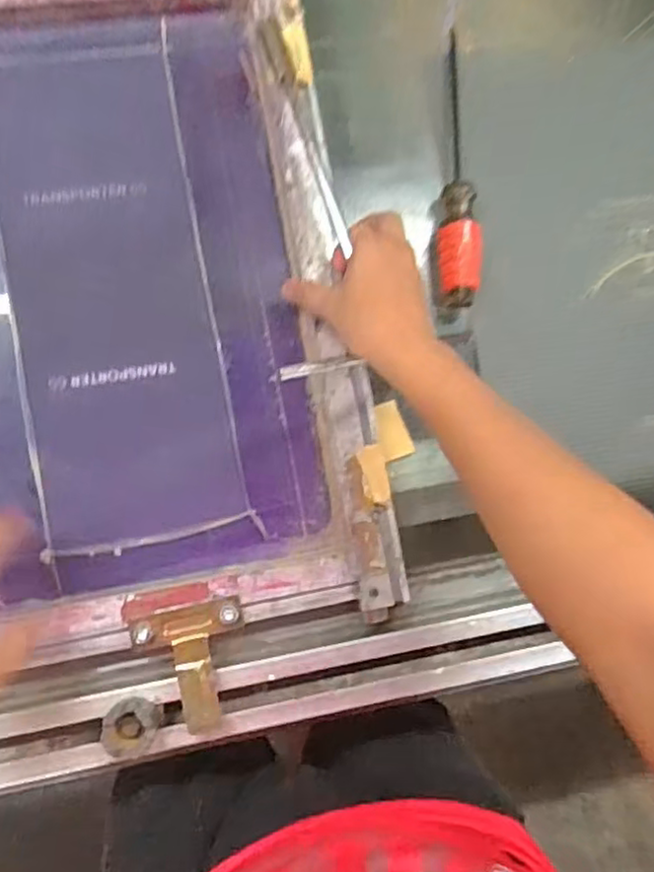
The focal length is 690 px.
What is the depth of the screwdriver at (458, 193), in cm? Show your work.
Edges: (455, 30), (455, 315)
Physical size parallel to the image plane ≈ 24.6 cm
Apparent size = 315 − 30 = 285 px
Depth = focal length × physical size / apparent size = 690 × 24.6 / 285 = 59.6 cm
